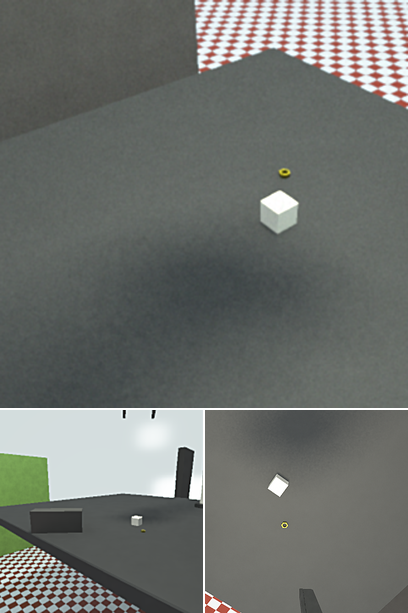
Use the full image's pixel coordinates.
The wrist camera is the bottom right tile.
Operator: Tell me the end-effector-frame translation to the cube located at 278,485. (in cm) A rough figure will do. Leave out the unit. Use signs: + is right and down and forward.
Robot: (2, 0, 27)
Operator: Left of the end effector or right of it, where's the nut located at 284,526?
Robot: right
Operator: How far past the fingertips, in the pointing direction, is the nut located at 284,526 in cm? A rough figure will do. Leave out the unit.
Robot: 29
